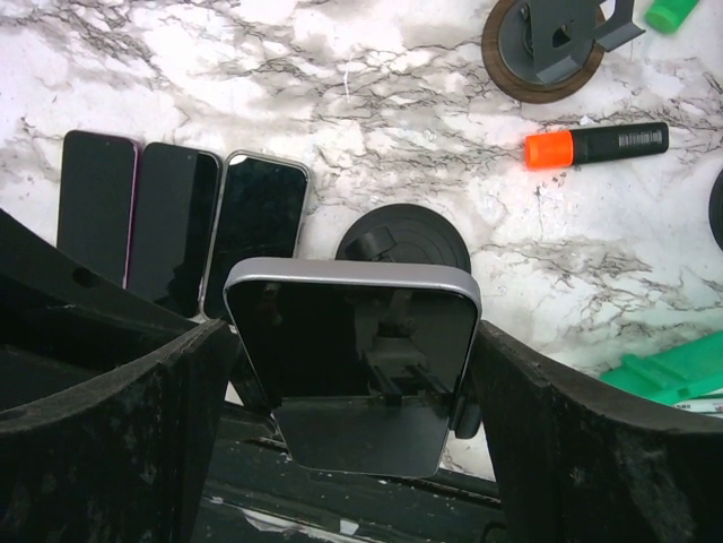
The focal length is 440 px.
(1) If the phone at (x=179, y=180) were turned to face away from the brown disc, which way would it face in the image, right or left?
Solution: Left.
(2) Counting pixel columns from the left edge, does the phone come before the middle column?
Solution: Yes.
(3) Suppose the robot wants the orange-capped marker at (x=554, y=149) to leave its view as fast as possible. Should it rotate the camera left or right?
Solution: Left.
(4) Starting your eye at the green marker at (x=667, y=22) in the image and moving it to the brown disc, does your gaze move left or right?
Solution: Left.
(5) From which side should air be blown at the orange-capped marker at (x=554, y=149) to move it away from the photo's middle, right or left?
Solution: Left.
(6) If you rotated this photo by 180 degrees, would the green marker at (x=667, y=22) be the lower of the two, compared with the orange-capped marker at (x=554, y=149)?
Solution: Yes.
